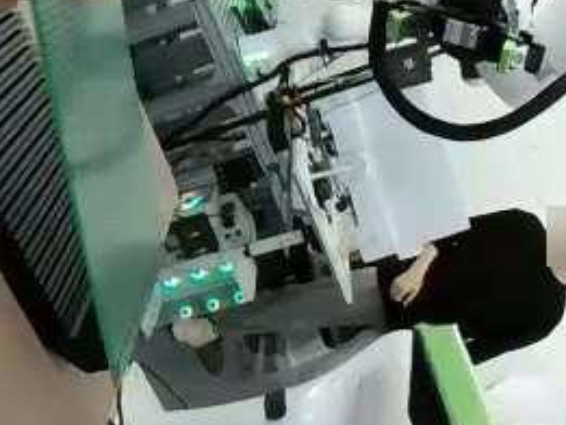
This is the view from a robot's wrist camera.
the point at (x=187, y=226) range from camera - 108.1 in
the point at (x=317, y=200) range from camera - 101.5 in
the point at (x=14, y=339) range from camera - 20.6 in
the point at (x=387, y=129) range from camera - 98.7 in
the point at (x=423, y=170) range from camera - 98.7 in
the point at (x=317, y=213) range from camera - 101.0 in
